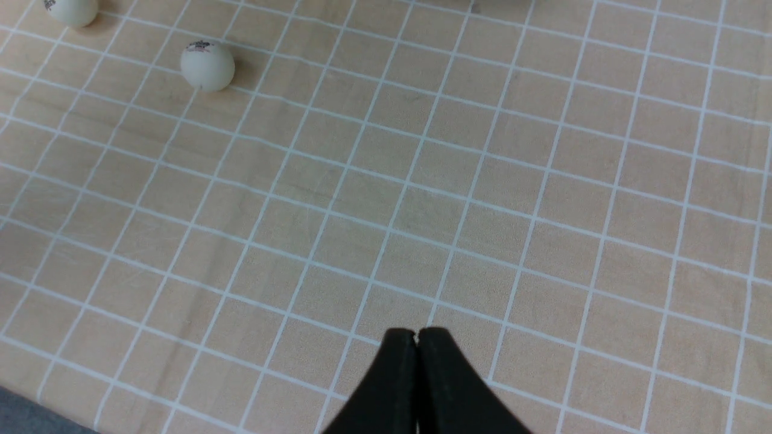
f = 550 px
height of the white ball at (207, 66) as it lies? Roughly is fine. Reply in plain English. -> Its top is 36 mm up.
